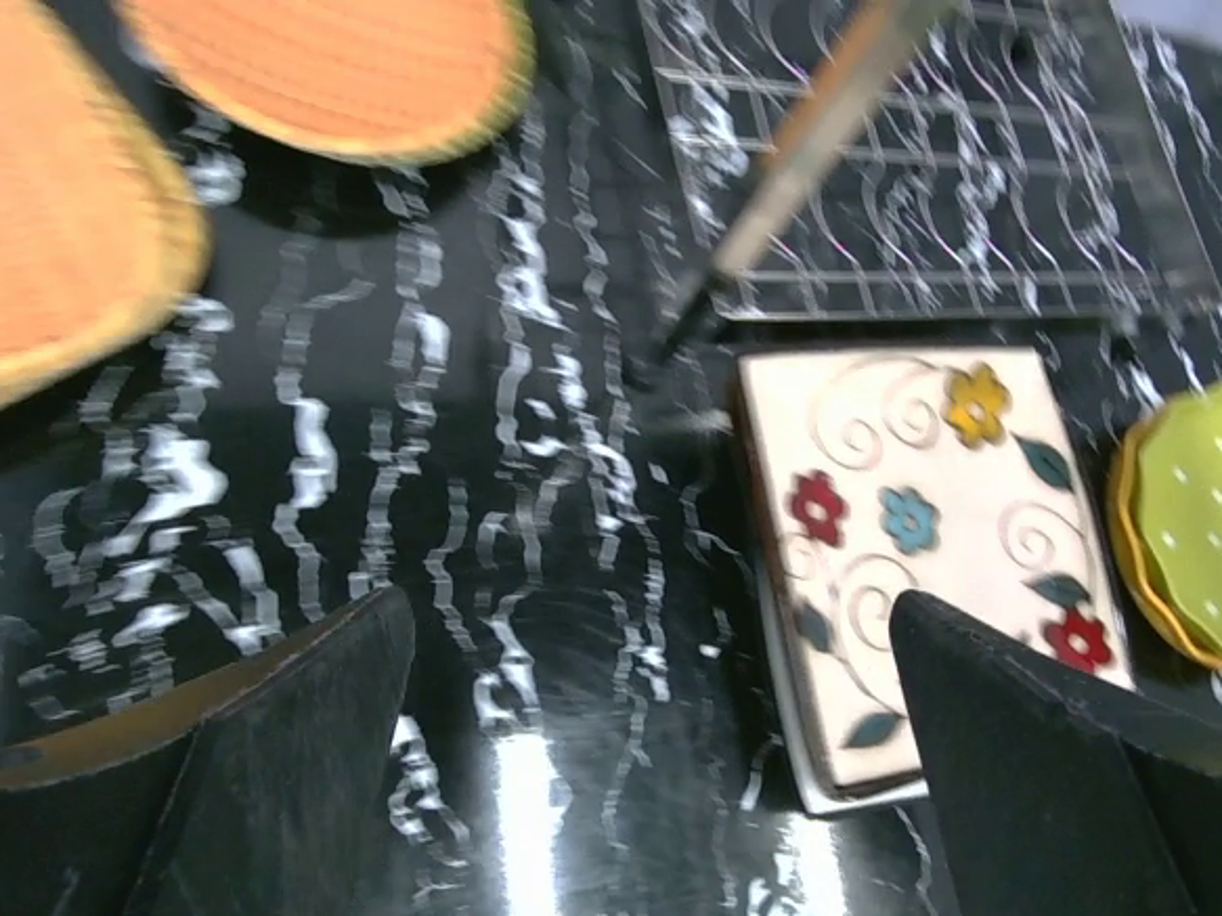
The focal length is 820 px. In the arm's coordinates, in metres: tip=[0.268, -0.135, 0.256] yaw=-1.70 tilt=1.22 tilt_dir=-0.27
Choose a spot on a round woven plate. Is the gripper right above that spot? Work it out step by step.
Round woven plate: pixel (369, 82)
Where the gripper would land: (475, 718)
Error right in the image ≈ -0.083 m
Error up in the image ≈ 0.303 m
Image right, in the arm's axes = (cos(yaw), sin(yaw)) = (cos(-1.70), sin(-1.70)) = (-0.129, -0.992)
Image up, in the arm's axes = (-sin(yaw), cos(yaw)) = (0.992, -0.129)
Move = error right × image right + error up × image up = -0.083 × (-0.129, -0.992) + 0.303 × (0.992, -0.129) = (0.311, 0.043) m
Goal = tip + move = (0.268, -0.135) + (0.311, 0.043) = (0.579, -0.092) m
Distance to move = √(0.311² + 0.043²) = 0.314 m
Lined up (within 0.02 m)? 0.314 ≥ 0.02, so no
